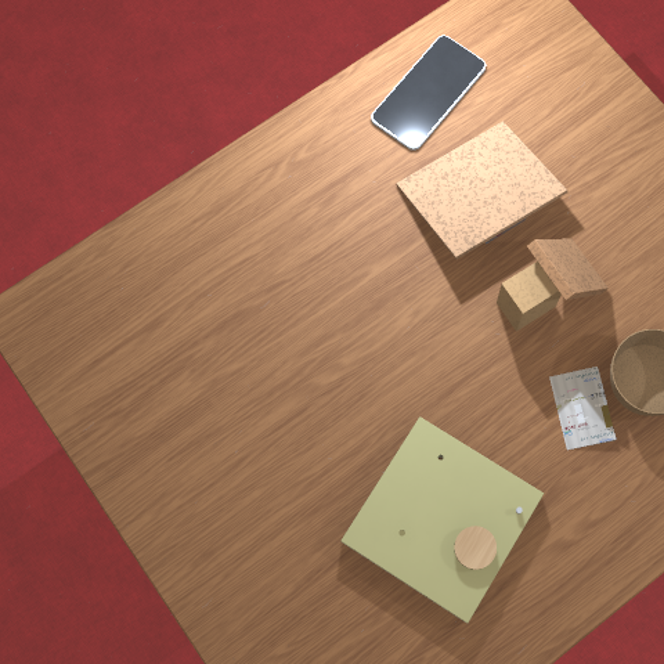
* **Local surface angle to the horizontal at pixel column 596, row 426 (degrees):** 8°
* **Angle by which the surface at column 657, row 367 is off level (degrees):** 0°
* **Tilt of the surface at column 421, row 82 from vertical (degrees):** 90°
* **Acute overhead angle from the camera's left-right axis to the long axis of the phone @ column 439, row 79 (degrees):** 51°
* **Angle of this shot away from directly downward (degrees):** 17°
